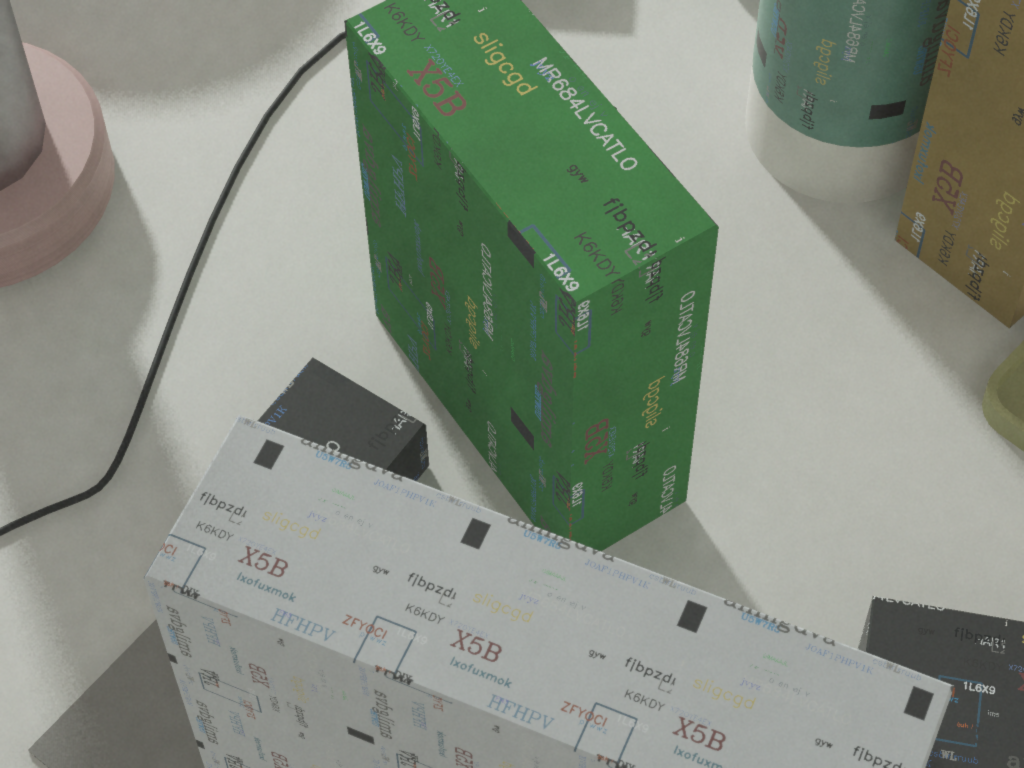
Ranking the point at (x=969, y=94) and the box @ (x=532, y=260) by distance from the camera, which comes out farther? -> The point at (x=969, y=94) lies farther out.
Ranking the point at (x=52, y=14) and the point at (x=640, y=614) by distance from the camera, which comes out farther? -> The point at (x=52, y=14) lies farther out.
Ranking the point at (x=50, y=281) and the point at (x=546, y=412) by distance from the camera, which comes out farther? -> The point at (x=50, y=281) lies farther out.
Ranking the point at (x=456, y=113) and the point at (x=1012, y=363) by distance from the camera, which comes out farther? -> The point at (x=1012, y=363) lies farther out.
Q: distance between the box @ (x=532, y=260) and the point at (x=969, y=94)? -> Looks like 8.9 in.
